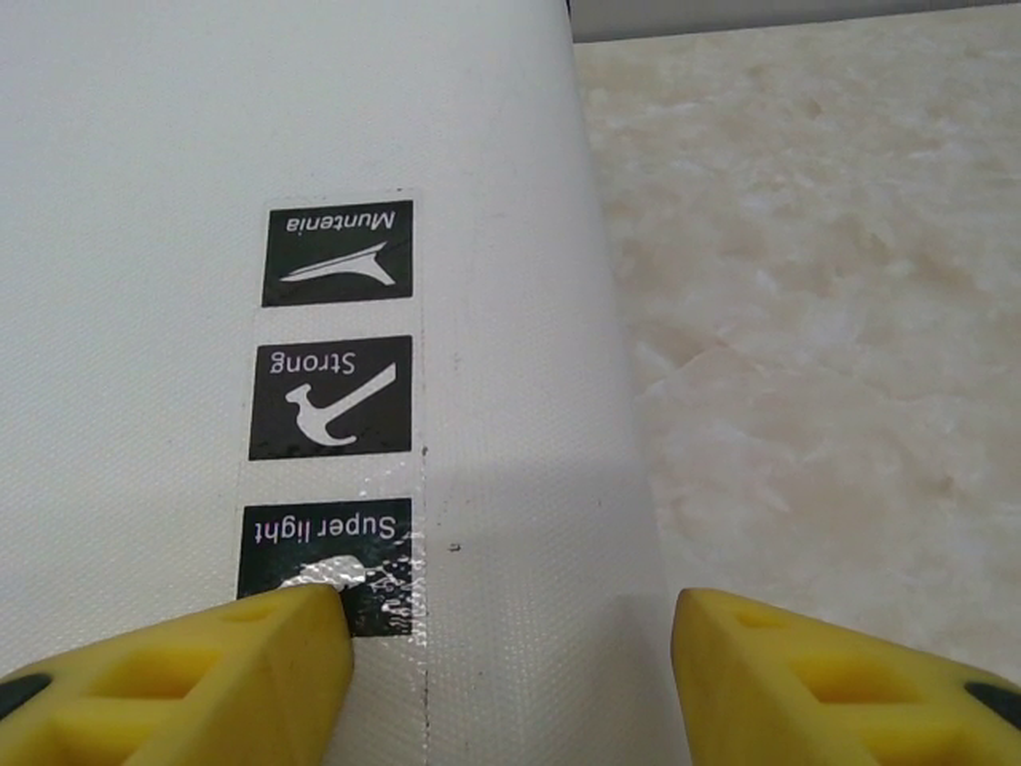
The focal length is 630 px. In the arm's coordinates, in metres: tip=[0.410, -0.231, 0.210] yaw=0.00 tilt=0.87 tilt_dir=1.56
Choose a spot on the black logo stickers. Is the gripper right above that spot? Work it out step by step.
Black logo stickers: at (334, 399)
Where the gripper would land: (503, 625)
Offset right in the image ~ -0.034 m
Offset up in the image ~ 0.043 m
Image right, in the arm's axes = (cos(yaw), sin(yaw)) = (cos(0.00), sin(0.00)) = (1.000, 0.000)
Image up, in the arm's axes = (-sin(yaw), cos(yaw)) = (0.000, 1.000)
Move = offset right * image right + offset up * image up = -0.034 * (1.000, 0.000) + 0.043 * (0.000, 1.000) = (-0.034, 0.043) m
Goal = tip + move = (0.410, -0.231) + (-0.034, 0.043) = (0.376, -0.188) m
Distance to move = sqrt((-0.034)**2 + 0.043**2) = 0.055 m
Lined up (within 0.02 m)? 0.055 >= 0.02, so no
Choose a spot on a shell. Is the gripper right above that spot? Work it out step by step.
Shell: at (177, 146)
Where the gripper would land: (503, 625)
Offset right in the image ~ -0.082 m
Offset up in the image ~ 0.112 m
Image right, in the arm's axes = (cos(yaw), sin(yaw)) = (cos(0.00), sin(0.00)) = (1.000, 0.000)
Image up, in the arm's axes = (-sin(yaw), cos(yaw)) = (0.000, 1.000)
Move = offset right * image right + offset up * image up = -0.082 * (1.000, 0.000) + 0.112 * (0.000, 1.000) = (-0.082, 0.112) m
Goal = tip + move = (0.410, -0.231) + (-0.082, 0.112) = (0.328, -0.119) m
Distance to move = sqrt((-0.082)**2 + 0.112**2) = 0.139 m
Lined up (within 0.02 m)? 0.139 >= 0.02, so no
